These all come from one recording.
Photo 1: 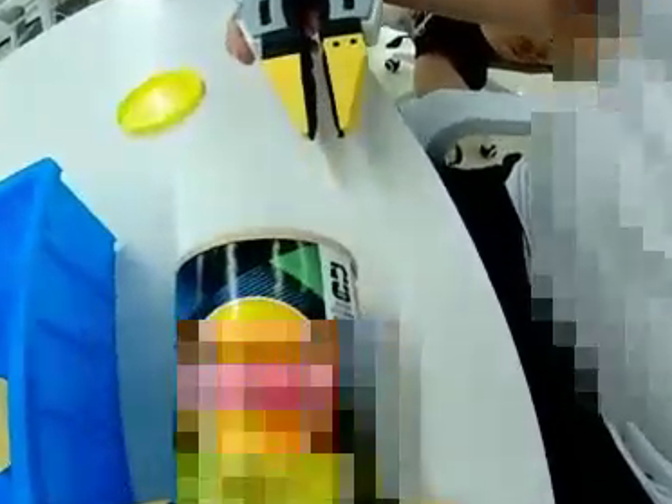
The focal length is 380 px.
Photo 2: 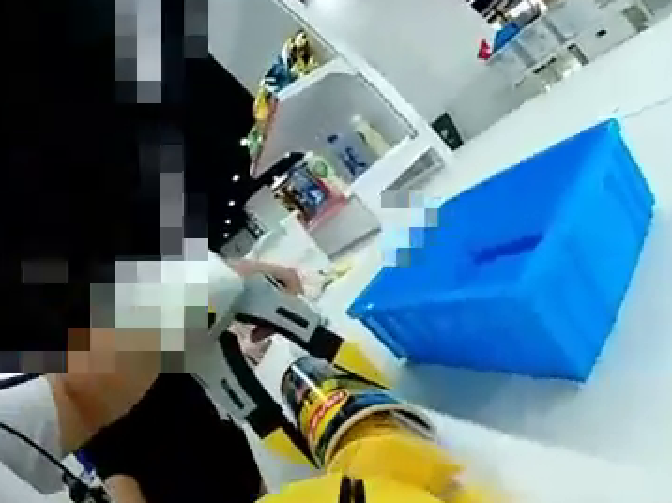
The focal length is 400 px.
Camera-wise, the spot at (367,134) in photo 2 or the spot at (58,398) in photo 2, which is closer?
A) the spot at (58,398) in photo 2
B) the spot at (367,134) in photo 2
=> A) the spot at (58,398) in photo 2
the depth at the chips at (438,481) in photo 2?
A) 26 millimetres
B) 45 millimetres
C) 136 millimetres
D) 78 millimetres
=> C) 136 millimetres
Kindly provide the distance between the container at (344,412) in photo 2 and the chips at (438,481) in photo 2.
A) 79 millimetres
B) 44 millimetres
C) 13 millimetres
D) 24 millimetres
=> A) 79 millimetres
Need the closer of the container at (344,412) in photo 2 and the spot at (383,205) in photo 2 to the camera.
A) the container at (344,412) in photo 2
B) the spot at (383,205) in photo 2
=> A) the container at (344,412) in photo 2
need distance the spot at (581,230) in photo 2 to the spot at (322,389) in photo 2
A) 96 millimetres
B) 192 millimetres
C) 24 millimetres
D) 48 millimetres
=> B) 192 millimetres
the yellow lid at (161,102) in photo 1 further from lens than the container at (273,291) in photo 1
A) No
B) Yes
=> B) Yes
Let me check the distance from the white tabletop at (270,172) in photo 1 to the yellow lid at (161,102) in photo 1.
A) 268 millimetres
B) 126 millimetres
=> B) 126 millimetres
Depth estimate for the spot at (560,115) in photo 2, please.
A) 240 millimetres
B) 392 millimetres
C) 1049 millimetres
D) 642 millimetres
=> D) 642 millimetres
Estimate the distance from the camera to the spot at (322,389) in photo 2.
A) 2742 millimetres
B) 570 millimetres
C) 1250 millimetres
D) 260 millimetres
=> D) 260 millimetres
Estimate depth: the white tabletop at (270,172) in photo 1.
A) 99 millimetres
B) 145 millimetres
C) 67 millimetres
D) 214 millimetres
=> D) 214 millimetres
